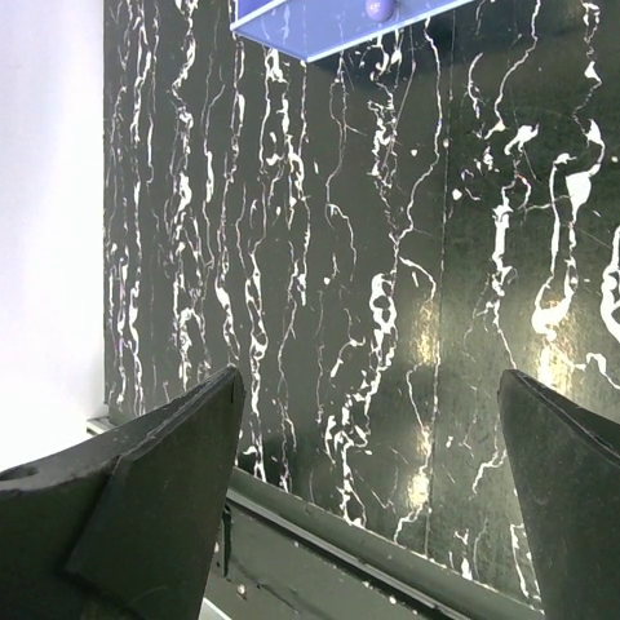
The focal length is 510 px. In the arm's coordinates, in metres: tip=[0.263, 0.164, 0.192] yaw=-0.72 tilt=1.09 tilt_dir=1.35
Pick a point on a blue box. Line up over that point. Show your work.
Blue box: pixel (306, 29)
Where the gripper would land: (589, 354)
Gap right in the picture ≈ -0.177 m
Gap up in the picture ≈ 0.234 m
Picture right, in the arm's axes = (cos(yaw), sin(yaw)) = (cos(-0.72), sin(-0.72)) = (0.752, -0.659)
Picture up, in the arm's axes = (-sin(yaw), cos(yaw)) = (0.659, 0.752)
Move = gap right × picture right + gap up × picture up = -0.177 × (0.752, -0.659) + 0.234 × (0.659, 0.752) = (0.021, 0.293) m
Target = tip + move = (0.263, 0.164) + (0.021, 0.293) = (0.284, 0.457) m
Length of the move = √(0.021² + 0.293²) = 0.294 m
Lined up before moving (within 0.02 m)? 0.294 ≥ 0.02, so no
